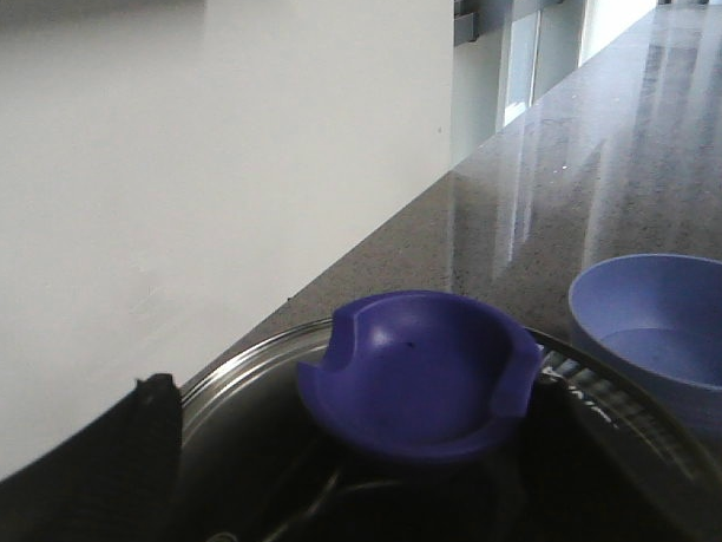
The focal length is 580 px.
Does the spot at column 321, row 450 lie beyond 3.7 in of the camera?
Yes
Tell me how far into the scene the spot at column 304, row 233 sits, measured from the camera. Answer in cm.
51.4 cm
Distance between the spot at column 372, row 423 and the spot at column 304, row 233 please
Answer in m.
0.386 m
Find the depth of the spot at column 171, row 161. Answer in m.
0.365 m
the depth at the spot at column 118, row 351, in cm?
37.0 cm
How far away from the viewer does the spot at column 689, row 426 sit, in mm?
336 mm
